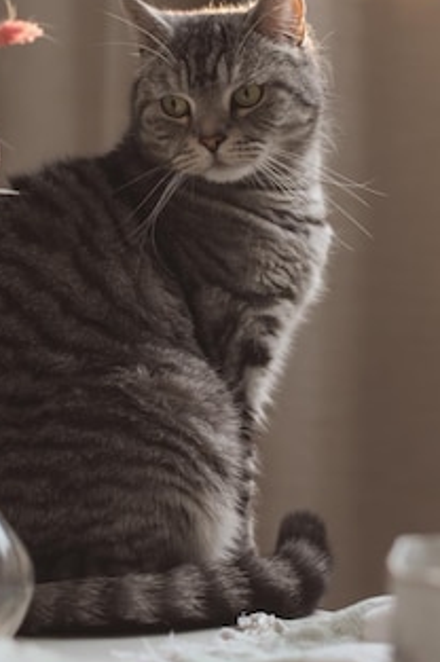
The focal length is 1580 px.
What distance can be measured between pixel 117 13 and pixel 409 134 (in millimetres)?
469

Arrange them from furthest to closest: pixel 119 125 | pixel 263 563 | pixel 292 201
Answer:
pixel 119 125
pixel 292 201
pixel 263 563

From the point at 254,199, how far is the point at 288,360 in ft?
1.08

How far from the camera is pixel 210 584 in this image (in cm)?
136

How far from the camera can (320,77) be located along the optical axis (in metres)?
1.71

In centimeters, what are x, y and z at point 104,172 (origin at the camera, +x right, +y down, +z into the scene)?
(-12, -17, 167)

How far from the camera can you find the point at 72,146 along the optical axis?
2193 millimetres

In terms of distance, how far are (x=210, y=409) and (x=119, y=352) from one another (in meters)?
0.10

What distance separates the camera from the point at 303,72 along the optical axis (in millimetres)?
1658

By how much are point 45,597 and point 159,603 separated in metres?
0.10

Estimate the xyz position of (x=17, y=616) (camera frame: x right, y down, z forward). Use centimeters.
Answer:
(-14, 20, 115)

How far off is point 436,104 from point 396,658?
1.11 meters

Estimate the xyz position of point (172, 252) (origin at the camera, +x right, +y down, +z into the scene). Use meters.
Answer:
(-0.05, -0.08, 1.61)

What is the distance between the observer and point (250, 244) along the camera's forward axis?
1615 mm

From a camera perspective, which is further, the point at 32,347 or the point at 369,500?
the point at 369,500

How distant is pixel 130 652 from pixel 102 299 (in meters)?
0.40

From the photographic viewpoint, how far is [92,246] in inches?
62.0

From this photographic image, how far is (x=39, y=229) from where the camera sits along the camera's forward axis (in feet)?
5.16

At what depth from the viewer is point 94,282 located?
1547 mm

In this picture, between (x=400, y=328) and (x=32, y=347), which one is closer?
(x=32, y=347)

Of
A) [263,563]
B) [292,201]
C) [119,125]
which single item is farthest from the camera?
[119,125]

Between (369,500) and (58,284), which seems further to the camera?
(369,500)

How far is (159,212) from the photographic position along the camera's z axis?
5.36ft
